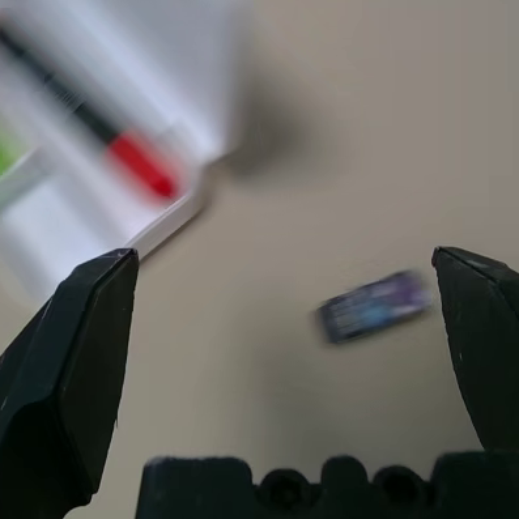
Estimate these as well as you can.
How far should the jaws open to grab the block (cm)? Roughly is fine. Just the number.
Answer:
2
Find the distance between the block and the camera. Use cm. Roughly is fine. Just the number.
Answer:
19
